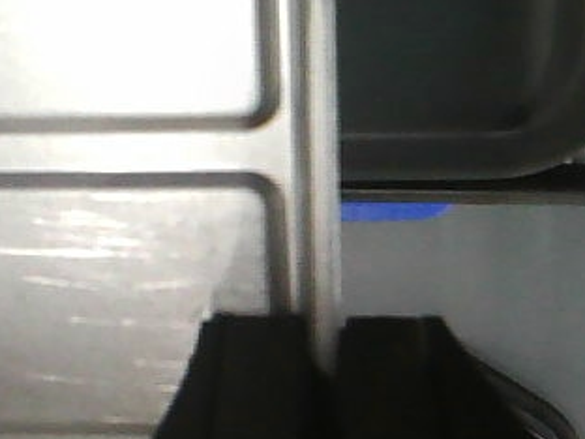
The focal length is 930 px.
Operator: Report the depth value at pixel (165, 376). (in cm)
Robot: 14.0 cm
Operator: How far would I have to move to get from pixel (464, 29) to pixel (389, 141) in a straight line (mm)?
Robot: 37 mm
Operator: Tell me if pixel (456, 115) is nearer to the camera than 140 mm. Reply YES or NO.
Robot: NO
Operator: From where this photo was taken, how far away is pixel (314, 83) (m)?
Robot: 0.121 m
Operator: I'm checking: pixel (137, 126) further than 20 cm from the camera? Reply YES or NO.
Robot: NO
